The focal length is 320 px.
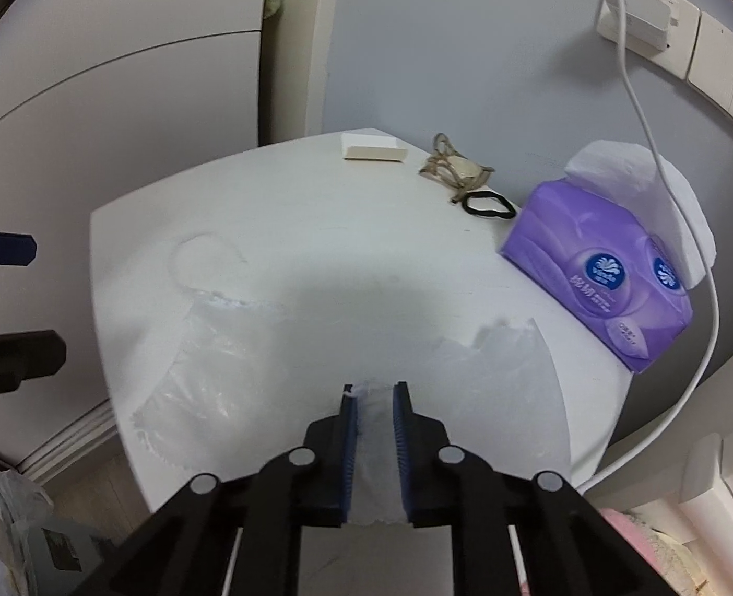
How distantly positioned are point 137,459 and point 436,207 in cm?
25.0

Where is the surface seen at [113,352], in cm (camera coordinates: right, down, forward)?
(-12.8, 2.5, 12.2)

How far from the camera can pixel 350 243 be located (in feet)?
0.651

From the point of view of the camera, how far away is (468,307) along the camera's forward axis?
173 mm

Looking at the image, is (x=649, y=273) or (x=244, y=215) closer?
(x=649, y=273)

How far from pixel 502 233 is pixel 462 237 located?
40 mm

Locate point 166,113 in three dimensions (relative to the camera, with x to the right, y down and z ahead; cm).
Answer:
(-25.4, -23.8, 29.8)

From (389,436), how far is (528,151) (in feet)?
0.896

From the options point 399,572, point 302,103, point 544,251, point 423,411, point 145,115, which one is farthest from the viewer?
point 302,103

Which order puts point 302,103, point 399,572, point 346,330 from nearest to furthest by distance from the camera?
1. point 399,572
2. point 346,330
3. point 302,103

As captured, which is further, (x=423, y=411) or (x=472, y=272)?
(x=472, y=272)

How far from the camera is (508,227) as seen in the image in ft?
0.783

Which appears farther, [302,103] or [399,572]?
[302,103]

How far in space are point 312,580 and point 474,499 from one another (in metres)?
0.071

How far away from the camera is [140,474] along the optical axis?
89 millimetres

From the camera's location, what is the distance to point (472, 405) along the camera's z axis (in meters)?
0.129

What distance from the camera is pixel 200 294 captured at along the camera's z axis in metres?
0.155

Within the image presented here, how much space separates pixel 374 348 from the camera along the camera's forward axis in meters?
0.145

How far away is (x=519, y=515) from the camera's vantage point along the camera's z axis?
0.180 feet

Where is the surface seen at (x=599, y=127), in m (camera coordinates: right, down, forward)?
(0.191, -0.147, 0.186)

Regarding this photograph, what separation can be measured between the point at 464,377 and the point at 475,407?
1.5 cm

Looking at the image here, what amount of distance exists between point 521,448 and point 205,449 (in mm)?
127

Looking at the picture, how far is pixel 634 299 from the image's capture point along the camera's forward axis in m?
0.140
